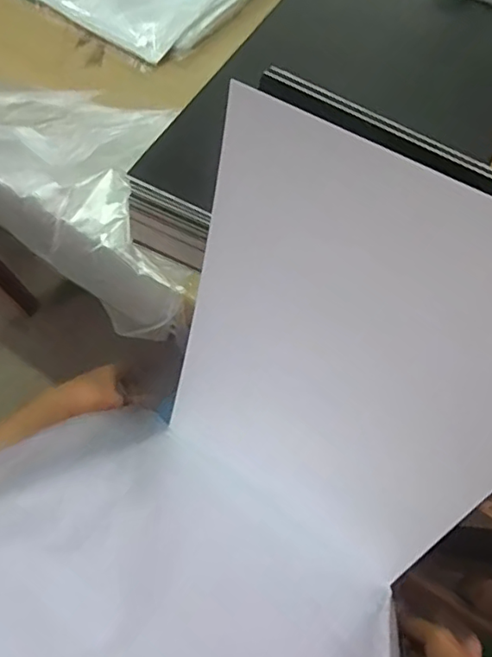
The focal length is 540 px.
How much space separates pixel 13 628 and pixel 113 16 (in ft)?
2.002

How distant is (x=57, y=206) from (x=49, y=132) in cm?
8.3

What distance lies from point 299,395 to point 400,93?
31.1cm

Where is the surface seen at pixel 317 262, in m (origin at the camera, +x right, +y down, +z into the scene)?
(0.062, -0.058, 0.475)

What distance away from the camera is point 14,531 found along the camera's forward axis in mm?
270

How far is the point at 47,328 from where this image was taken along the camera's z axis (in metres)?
1.531

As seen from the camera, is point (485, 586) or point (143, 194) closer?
point (143, 194)

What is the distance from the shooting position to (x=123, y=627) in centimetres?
25.2

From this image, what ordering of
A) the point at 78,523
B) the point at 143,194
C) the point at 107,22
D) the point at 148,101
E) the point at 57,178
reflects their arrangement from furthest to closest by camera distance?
the point at 107,22 > the point at 148,101 > the point at 57,178 > the point at 143,194 > the point at 78,523

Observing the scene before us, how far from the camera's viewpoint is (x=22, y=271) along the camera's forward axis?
5.036 feet

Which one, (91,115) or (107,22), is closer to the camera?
(91,115)

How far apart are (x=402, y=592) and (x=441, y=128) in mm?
497

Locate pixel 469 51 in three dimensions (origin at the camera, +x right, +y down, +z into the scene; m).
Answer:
(0.224, -0.278, 0.527)

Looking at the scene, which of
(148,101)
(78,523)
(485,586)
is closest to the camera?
(78,523)

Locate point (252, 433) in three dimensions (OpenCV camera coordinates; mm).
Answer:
(6, 94, 504)

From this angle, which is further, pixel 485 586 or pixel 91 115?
pixel 485 586

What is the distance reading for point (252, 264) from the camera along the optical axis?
1.580ft

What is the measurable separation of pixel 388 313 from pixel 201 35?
1.260 ft

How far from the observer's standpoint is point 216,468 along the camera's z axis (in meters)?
0.507

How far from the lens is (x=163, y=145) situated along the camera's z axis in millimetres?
450

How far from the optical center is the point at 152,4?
1.977 feet

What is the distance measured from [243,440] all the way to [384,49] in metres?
0.405

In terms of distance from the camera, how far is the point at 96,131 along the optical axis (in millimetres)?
506
